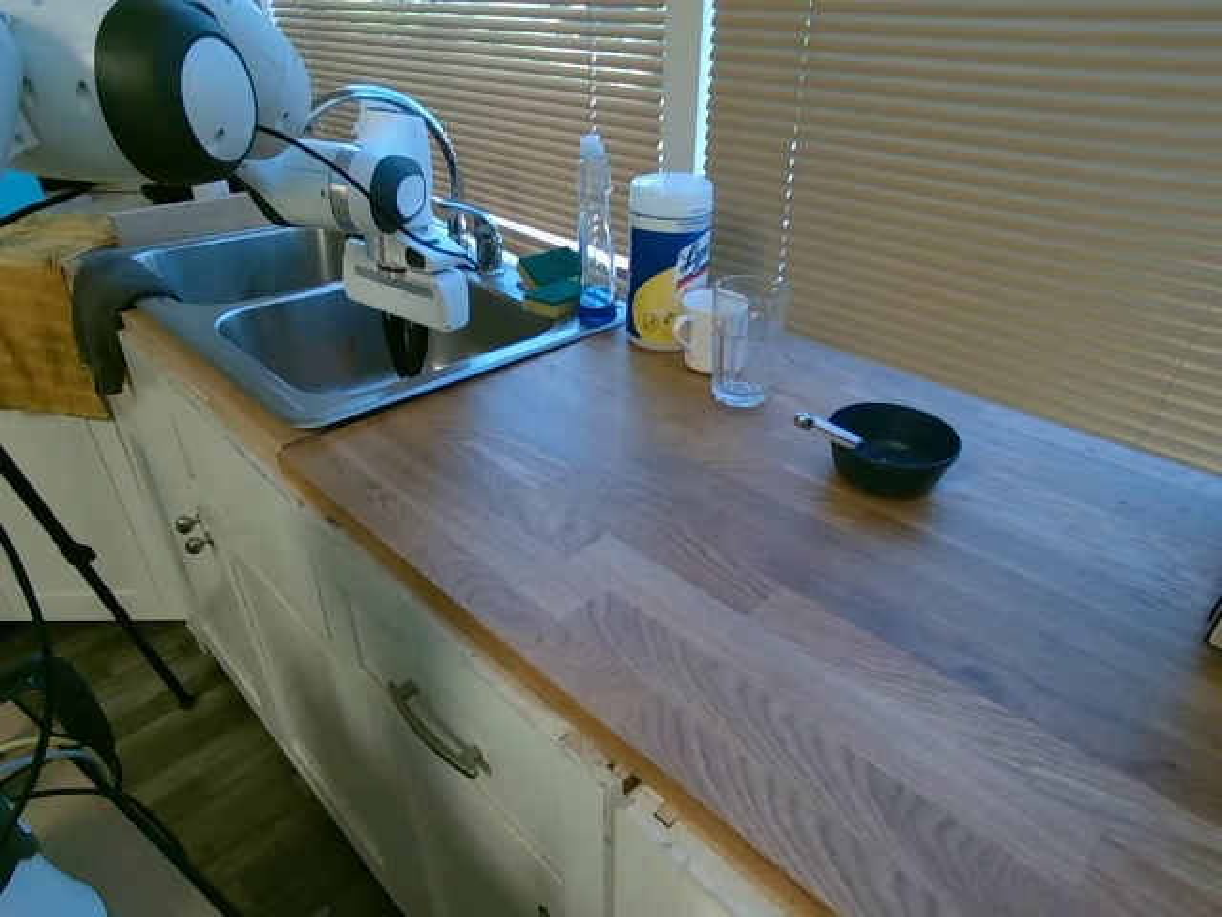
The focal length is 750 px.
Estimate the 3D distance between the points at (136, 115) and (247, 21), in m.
0.163
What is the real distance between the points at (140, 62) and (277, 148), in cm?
23.0
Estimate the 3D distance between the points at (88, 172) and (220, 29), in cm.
12.0
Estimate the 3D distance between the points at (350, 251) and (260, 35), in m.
0.467
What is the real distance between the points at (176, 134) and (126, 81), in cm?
3.2
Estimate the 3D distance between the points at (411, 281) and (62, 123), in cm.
54.1
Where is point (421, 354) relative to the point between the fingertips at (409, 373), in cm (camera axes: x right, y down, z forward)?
2.1, -2.4, -2.1
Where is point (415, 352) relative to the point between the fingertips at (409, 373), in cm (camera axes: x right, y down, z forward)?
1.7, -2.5, -3.3
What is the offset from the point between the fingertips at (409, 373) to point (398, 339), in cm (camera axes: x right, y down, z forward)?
-0.7, -4.3, -3.3
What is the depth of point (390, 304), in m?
0.995
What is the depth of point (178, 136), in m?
0.423
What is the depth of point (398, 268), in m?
0.952
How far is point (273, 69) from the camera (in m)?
0.562
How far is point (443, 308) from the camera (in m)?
0.936
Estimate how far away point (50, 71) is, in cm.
40.9
